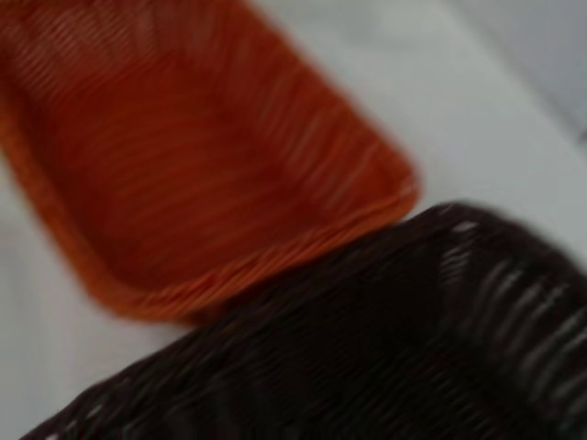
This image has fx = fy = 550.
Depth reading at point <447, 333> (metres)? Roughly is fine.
0.39
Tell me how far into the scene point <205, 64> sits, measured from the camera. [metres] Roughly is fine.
0.51
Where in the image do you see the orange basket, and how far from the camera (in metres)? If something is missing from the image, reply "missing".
<183, 157>, 0.47 meters
